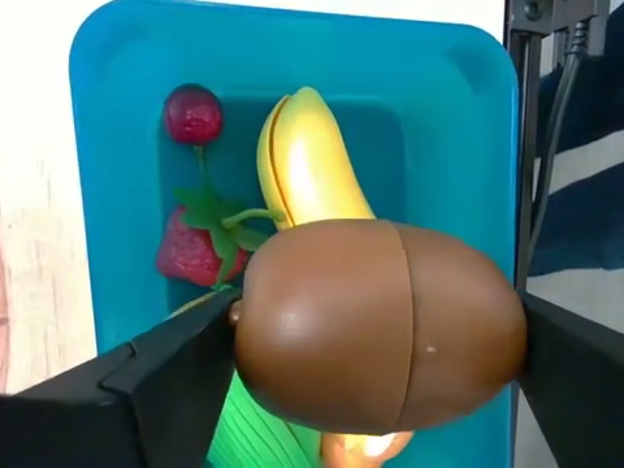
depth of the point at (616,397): 6.5 centimeters
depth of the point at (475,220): 14.9 centimeters
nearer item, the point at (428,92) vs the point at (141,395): the point at (141,395)
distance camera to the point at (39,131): 16.5 centimeters
